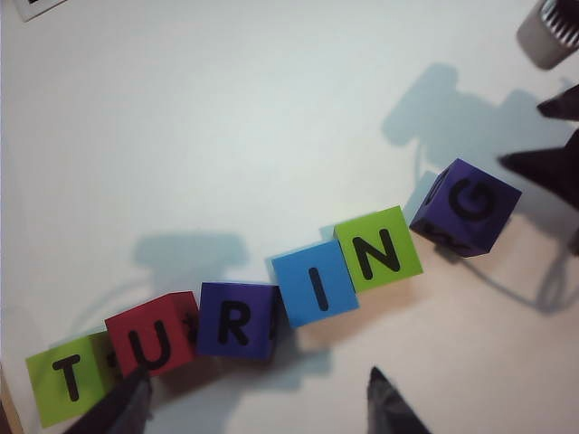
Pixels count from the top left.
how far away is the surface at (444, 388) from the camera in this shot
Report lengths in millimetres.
I'd say 317 mm.
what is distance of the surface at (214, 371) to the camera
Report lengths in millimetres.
Somewhere near 333 mm.
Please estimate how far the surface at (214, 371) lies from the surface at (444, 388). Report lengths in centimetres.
Best guess: 18.1 cm.
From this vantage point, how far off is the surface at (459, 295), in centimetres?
Looks like 32.7 cm.
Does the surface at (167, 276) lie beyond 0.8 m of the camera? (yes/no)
No.
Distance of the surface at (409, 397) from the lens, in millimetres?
Approximately 318 mm.
